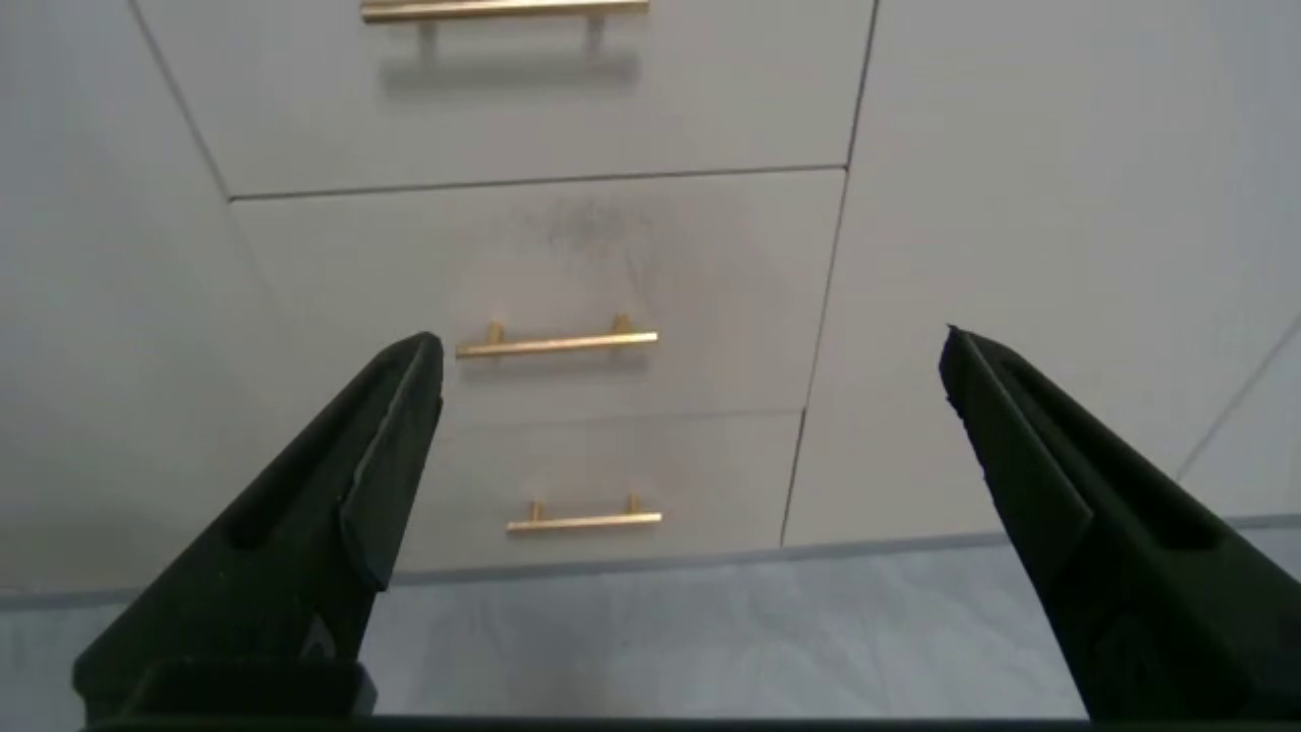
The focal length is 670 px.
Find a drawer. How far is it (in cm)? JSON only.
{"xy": [340, 104], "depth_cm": 37.3}
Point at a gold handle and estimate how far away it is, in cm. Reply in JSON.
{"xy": [621, 336], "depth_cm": 47.6}
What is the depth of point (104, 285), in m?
0.445
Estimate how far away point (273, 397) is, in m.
0.522
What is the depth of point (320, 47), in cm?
35.2
